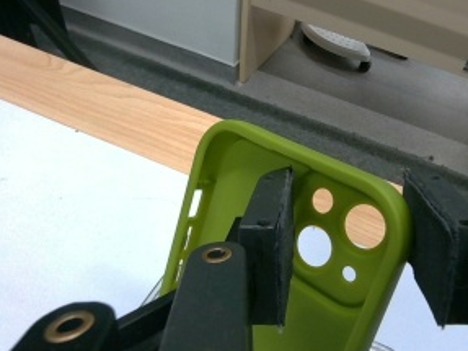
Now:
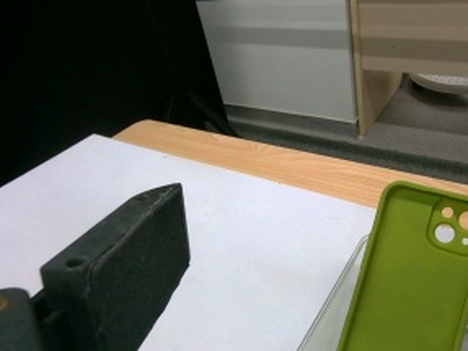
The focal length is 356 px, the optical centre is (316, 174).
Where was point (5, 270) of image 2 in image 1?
out of view
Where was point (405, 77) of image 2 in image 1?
[296, 26]
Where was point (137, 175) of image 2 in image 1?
out of view
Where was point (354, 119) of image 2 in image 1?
[234, 62]
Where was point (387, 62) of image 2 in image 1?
[279, 3]
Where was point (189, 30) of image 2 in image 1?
out of view
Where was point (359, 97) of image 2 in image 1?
[243, 37]
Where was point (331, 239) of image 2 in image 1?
[142, 235]
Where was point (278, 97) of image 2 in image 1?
[142, 14]
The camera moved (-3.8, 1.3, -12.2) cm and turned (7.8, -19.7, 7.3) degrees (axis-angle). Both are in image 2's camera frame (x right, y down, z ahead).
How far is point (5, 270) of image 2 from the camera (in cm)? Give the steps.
In image 1: out of view, so can't triangulate
Depth ≈ 38.7 cm
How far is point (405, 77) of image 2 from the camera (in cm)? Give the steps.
In image 1: (296, 26)
Lens distortion: small
With the camera's turn undone = (296, 26) rotated by (-7.8, 19.7, -7.3) degrees = (403, 73)
Disparity in y = 73 - 77 = -4 px, too small to triangulate
Depth ≈ 207.6 cm
